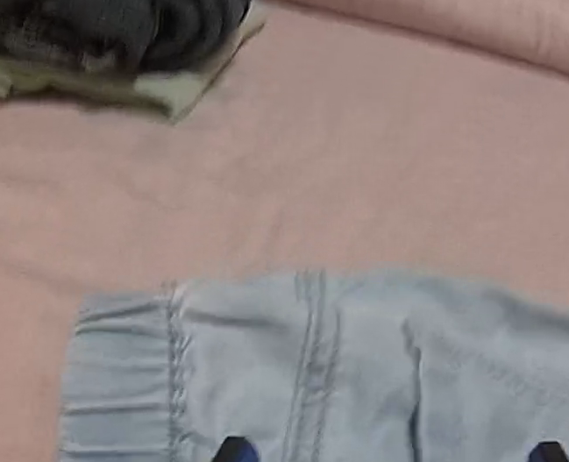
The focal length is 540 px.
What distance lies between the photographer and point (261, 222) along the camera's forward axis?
9.18 inches

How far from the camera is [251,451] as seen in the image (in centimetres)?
10.7

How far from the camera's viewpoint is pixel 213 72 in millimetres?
329

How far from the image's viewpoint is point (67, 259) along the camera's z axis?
203mm

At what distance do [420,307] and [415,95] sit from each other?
23.8cm

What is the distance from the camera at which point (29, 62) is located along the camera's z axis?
281mm

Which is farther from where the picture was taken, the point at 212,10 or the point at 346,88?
the point at 346,88

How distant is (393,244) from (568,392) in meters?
0.10

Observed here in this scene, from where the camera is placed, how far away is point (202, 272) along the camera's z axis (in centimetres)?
20.4

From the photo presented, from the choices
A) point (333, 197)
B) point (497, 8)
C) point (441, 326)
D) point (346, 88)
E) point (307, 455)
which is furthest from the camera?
point (497, 8)

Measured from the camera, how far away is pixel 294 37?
1.403ft

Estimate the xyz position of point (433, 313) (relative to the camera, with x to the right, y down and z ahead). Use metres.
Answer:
(0.050, 0.028, 0.174)

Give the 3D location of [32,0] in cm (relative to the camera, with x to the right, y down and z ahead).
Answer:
(-14.5, -13.0, 25.4)

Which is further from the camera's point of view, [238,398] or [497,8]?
[497,8]

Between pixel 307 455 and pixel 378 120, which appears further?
pixel 378 120

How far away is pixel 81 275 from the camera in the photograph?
0.20 meters

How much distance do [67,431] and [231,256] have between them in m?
0.10

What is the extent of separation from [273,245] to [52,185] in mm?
114

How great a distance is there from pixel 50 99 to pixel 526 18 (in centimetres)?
43.1

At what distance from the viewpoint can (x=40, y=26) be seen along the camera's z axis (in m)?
0.26

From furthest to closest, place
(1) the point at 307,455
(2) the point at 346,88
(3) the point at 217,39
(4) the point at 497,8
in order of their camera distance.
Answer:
(4) the point at 497,8 → (2) the point at 346,88 → (3) the point at 217,39 → (1) the point at 307,455

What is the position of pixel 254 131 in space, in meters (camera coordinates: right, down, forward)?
(-0.018, -0.056, 0.298)

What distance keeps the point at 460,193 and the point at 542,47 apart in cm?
30.2
